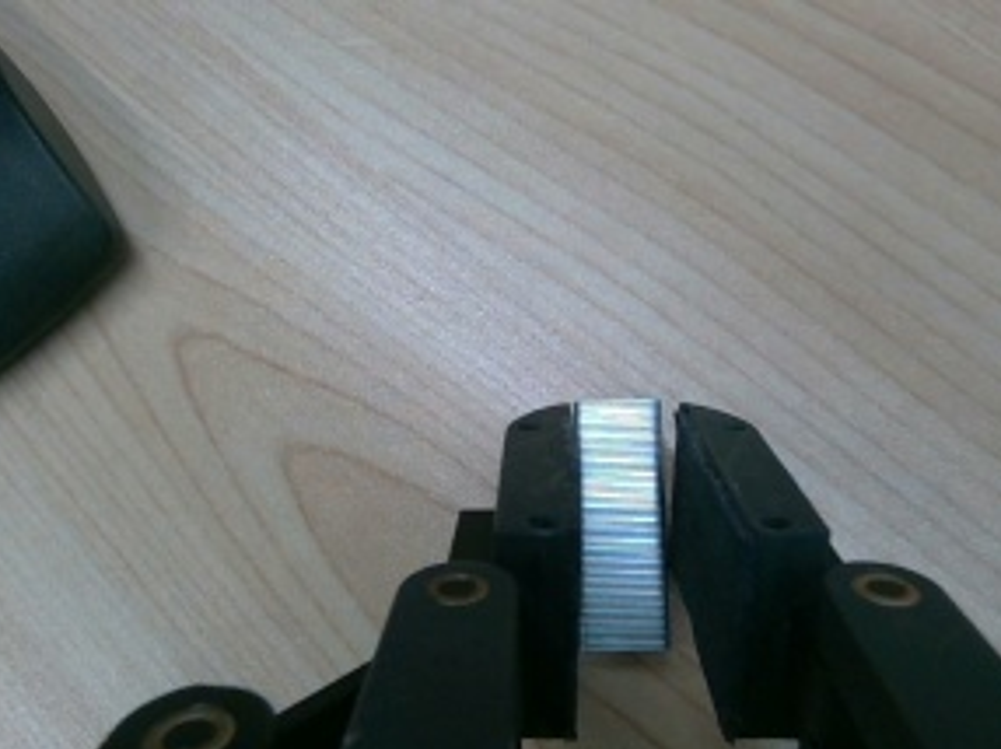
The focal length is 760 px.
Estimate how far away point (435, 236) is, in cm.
13.1
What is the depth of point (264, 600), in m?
0.117
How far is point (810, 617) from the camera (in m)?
0.074
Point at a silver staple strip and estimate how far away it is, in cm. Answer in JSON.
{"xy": [624, 586], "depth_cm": 9.3}
